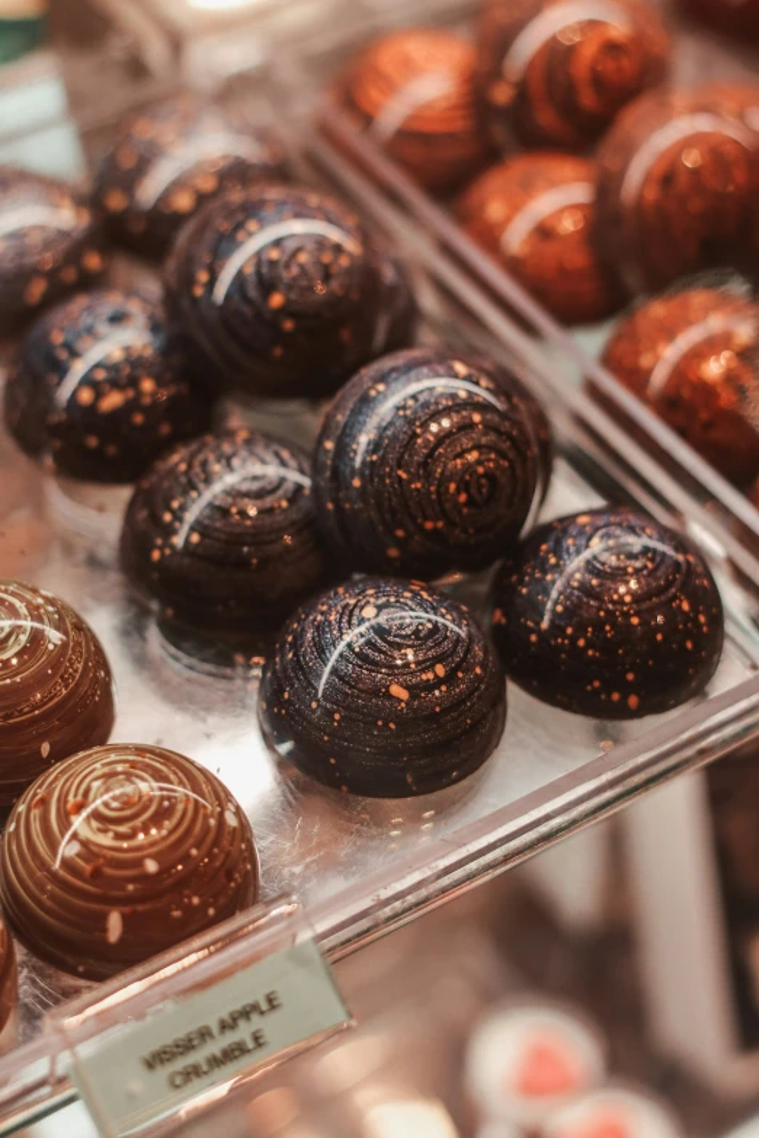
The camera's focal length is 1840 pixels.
(1) Width of the chocolate truffle near (384, 691) please.
Solution: Somewhere near 29 mm.
(2) What distance separates the chocolate truffle near (384, 691) from the copper-colored truffle near (544, 231)?
Solution: Around 103 mm.
(3) Is the chocolate truffle near (384, 691) farther from the camera than the copper-colored truffle near (544, 231), or is it the other way around?
Solution: The copper-colored truffle sits farther back.
(4) What would a ruler say the copper-colored truffle near (544, 231) is, lengthwise?
Solution: Around 29 mm long.
